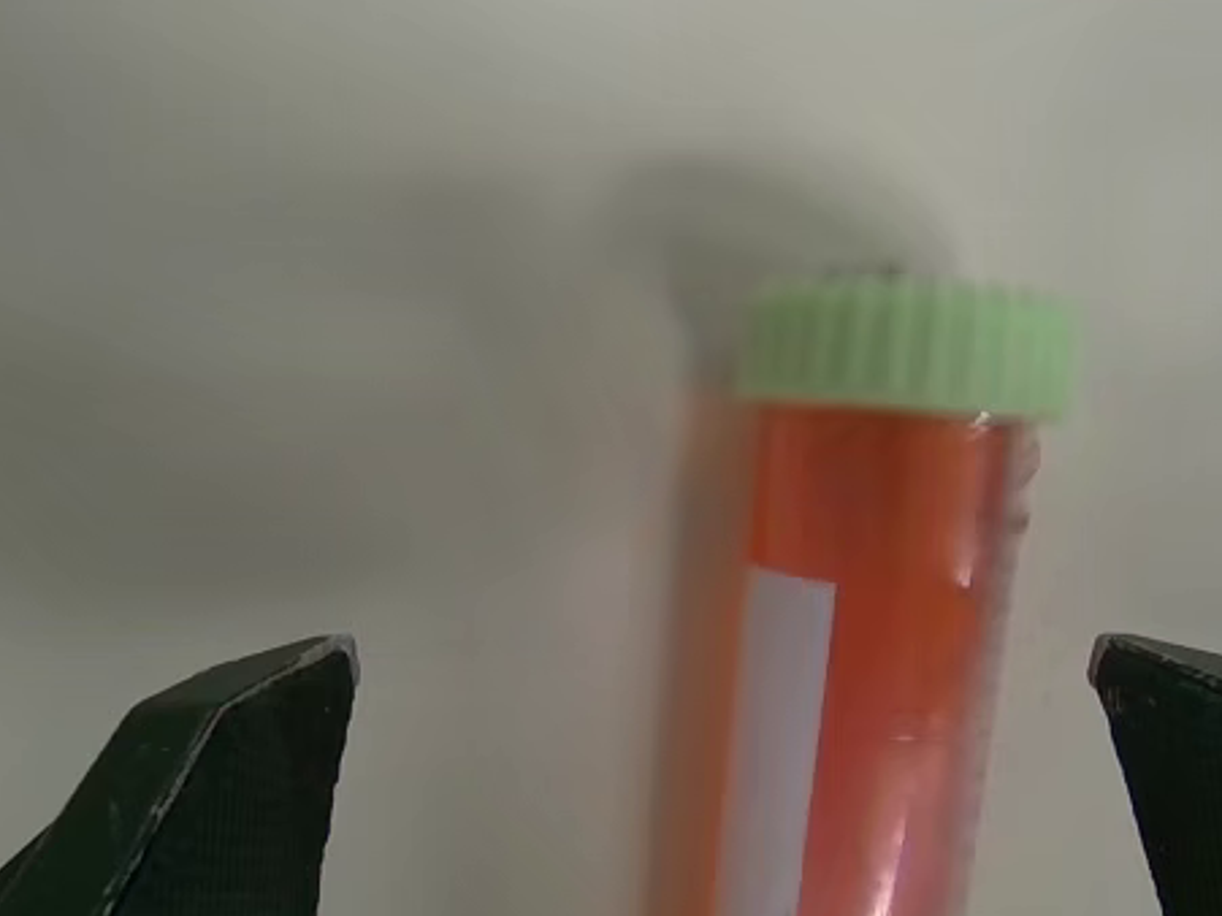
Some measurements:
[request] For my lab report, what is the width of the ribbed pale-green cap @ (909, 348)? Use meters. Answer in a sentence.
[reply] The breadth of the ribbed pale-green cap @ (909, 348) is about 0.013 meters.
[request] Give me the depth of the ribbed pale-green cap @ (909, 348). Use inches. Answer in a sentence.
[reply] In this image, the depth of the ribbed pale-green cap @ (909, 348) is roughly 4.2 inches.
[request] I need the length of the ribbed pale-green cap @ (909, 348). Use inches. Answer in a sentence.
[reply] Based on the photo, the length of the ribbed pale-green cap @ (909, 348) is estimated at 1.4 inches.
